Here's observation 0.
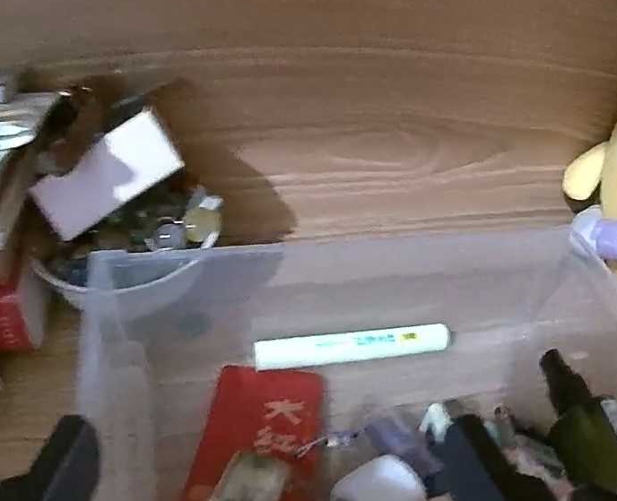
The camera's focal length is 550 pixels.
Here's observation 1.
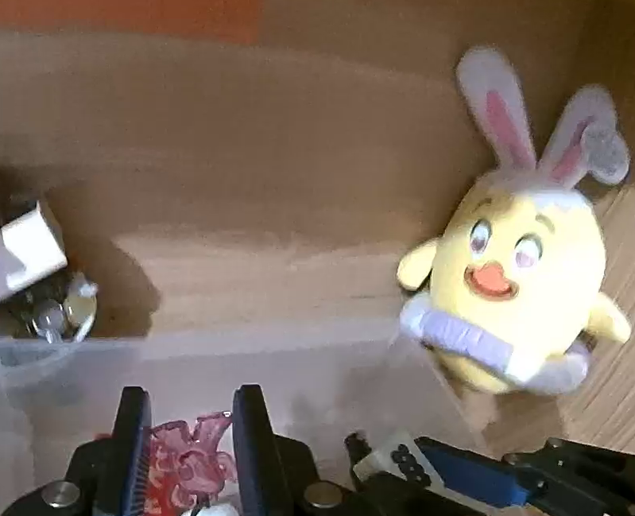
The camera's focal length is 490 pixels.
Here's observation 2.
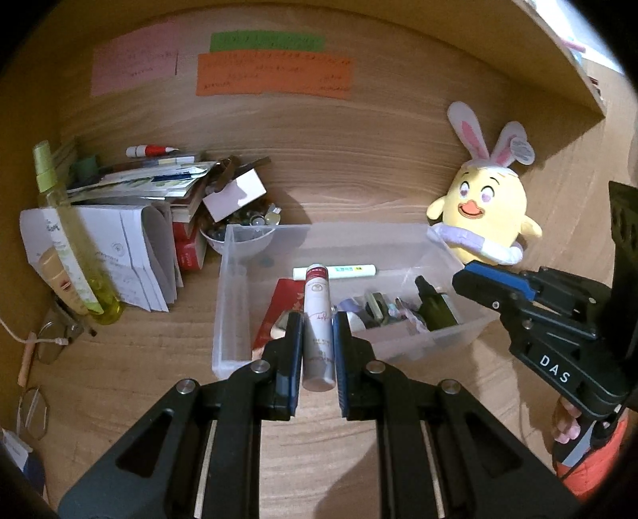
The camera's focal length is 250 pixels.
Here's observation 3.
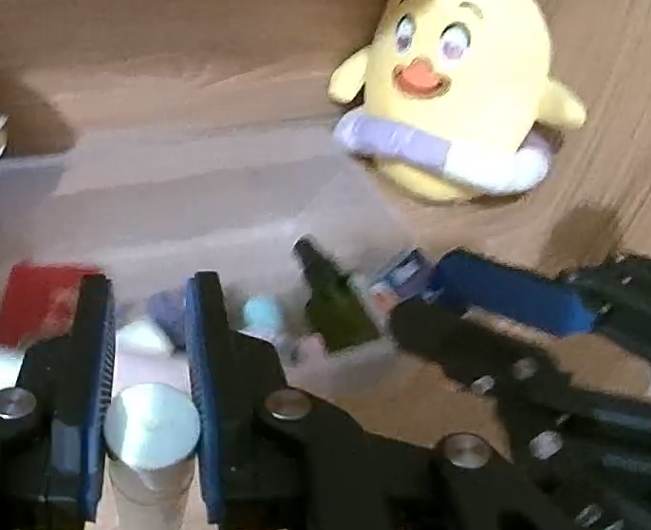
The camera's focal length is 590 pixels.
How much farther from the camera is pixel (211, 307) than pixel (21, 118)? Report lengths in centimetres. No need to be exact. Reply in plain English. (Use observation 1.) Taking pixel (21, 118) as the reference, pixel (211, 307) is farther away by 15 cm.
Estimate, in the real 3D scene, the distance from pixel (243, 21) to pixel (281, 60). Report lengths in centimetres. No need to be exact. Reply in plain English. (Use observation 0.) Going straight from pixel (243, 21) to pixel (281, 60) covers 3 cm.
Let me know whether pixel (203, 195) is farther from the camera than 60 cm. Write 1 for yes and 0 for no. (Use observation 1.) 0
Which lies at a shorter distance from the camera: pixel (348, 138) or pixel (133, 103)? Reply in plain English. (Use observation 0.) Comparing how far pixel (348, 138) and pixel (133, 103) are from the camera, the nearer is pixel (133, 103).
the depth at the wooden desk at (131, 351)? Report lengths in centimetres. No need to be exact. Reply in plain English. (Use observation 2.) Seen from the camera, the wooden desk at (131, 351) lies at a depth of 19 cm.
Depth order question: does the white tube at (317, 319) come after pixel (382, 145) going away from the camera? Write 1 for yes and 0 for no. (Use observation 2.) 0
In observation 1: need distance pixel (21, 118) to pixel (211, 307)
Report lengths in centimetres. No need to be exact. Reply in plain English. Pixel (21, 118) and pixel (211, 307) sit about 21 cm from each other.
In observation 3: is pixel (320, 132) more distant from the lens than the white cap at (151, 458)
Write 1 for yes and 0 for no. 1
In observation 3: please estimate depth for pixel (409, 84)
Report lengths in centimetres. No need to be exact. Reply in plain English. Relative to the camera, pixel (409, 84) sits at a depth of 41 cm.
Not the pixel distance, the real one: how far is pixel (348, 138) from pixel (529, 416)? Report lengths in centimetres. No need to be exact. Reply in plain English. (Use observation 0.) Going straight from pixel (348, 138) to pixel (529, 416) covers 21 cm.
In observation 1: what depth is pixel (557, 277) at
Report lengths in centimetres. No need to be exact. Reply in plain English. The picture puts pixel (557, 277) at a depth of 34 cm.
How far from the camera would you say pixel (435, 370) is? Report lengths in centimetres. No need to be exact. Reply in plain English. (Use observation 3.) The range from the camera to pixel (435, 370) is 36 cm.
